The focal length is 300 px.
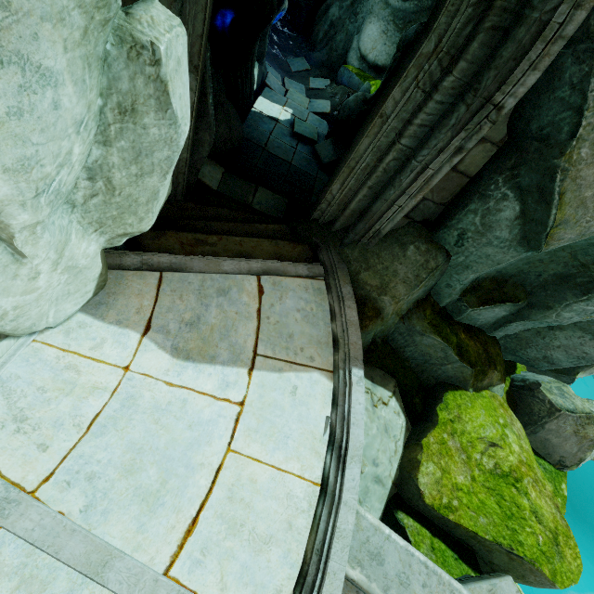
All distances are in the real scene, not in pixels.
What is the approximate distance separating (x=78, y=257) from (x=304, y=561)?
391 cm

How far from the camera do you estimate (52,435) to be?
293 centimetres

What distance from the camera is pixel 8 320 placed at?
2.51 metres

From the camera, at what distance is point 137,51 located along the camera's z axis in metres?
1.74

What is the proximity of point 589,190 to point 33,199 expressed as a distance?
5.10m

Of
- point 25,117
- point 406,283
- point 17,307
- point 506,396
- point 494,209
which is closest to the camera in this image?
point 25,117

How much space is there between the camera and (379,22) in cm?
1003

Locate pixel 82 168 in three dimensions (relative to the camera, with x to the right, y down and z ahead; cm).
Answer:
(-157, -94, 217)

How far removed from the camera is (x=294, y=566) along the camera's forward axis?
10.6 ft

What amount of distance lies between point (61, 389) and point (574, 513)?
79.0 ft

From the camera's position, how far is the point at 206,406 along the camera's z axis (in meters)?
3.62

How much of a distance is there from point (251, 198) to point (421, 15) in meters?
9.33

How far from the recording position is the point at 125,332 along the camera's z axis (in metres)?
3.63

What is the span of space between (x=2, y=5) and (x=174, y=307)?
320 cm

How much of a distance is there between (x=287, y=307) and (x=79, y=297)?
8.88ft

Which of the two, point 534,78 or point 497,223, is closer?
point 534,78

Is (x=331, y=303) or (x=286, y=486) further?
(x=331, y=303)

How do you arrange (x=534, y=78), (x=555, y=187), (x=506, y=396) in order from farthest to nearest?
1. (x=506, y=396)
2. (x=555, y=187)
3. (x=534, y=78)

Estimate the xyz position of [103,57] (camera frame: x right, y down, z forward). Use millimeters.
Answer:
(-1098, -1361, 1685)

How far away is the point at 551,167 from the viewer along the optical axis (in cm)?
319

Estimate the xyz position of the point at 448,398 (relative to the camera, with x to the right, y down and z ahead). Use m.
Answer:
(2.84, 1.90, 5.55)

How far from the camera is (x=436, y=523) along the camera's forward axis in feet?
16.4

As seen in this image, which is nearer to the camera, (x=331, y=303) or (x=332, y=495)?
(x=332, y=495)
